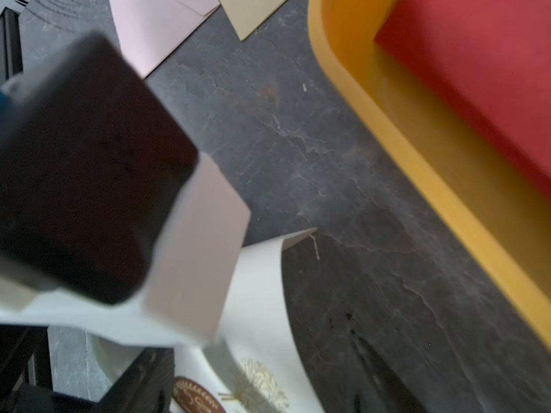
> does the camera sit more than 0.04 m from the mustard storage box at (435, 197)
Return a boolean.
true
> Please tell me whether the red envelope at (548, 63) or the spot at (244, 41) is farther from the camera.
spot at (244, 41)
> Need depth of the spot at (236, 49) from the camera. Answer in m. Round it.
0.21
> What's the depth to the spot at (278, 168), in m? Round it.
0.18
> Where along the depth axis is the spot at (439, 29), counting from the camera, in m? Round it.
0.13
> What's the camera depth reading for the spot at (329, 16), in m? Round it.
0.11
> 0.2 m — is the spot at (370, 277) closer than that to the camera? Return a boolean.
true
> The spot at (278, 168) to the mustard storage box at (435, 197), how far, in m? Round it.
0.11
